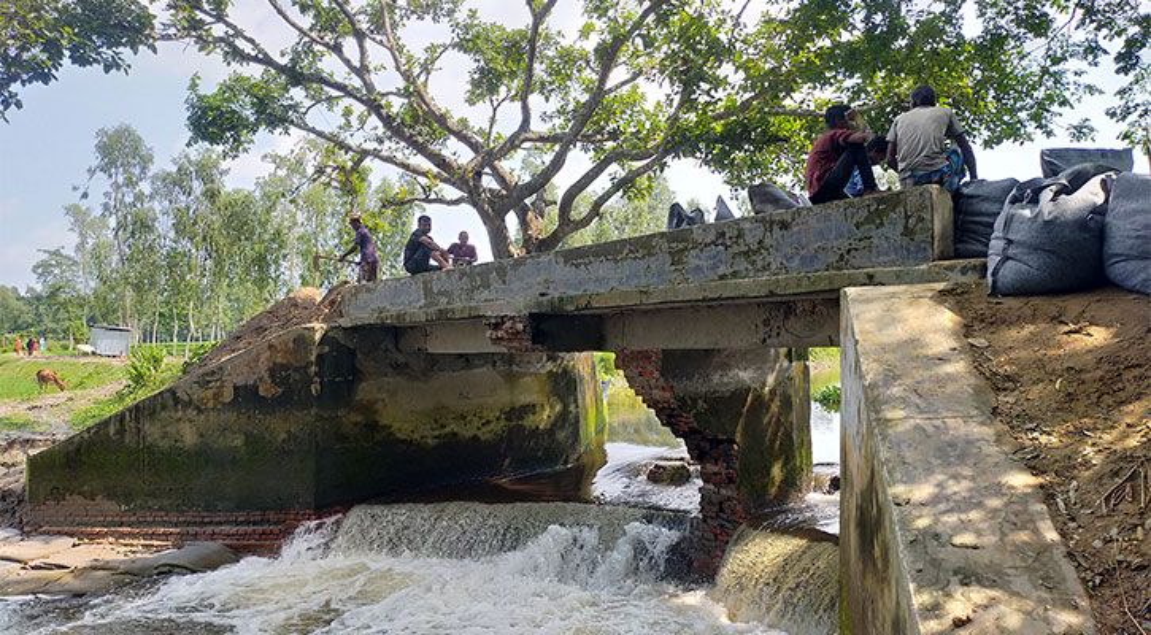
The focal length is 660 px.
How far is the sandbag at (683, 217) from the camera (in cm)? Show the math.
Edge pixels: (667, 216), (705, 216)
Actual size ≈ 36.8 cm
Size in pixels = 705 − 667 = 38 px
Depth = focal length × actual size / size in pixels = 660 × 36.8 / 38 = 639.2 cm
